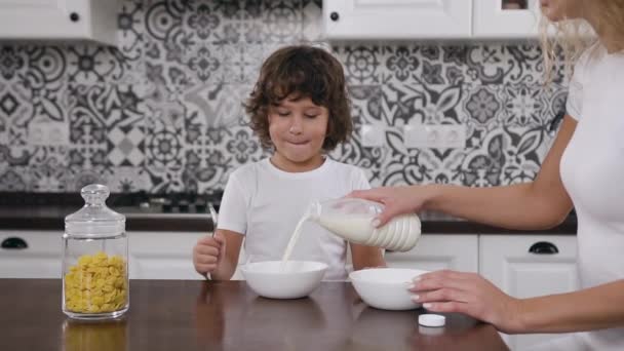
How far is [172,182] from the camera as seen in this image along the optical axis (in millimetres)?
3121

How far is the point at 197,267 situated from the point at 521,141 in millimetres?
1807

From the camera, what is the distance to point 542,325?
1.21 metres

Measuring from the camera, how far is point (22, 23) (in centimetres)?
276

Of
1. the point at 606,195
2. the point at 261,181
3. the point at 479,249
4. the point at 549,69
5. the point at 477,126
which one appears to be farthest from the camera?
the point at 477,126

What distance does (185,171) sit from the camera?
3.12 m

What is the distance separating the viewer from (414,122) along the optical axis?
121 inches

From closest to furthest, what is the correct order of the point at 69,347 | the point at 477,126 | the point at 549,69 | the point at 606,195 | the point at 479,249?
the point at 69,347
the point at 606,195
the point at 549,69
the point at 479,249
the point at 477,126

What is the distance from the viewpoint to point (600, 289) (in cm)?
122

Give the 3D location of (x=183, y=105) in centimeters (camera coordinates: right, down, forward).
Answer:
(-49, -27, 311)

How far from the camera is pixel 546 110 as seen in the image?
3055 mm

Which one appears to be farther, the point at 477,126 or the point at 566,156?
the point at 477,126

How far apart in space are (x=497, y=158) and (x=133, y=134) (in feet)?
4.55

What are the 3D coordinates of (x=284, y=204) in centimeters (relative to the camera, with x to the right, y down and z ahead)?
(-7, 7, 204)

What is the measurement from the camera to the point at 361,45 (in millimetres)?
3051

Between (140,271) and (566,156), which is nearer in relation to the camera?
(566,156)

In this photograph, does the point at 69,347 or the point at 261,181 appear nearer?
the point at 69,347

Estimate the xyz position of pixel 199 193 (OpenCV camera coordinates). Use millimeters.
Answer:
(-430, 69, 3115)

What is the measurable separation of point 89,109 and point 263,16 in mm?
750

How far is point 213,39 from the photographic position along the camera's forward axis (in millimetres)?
3098

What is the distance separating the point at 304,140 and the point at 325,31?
867 millimetres

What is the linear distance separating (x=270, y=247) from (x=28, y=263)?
100 centimetres

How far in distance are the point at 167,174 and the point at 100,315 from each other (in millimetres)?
1905
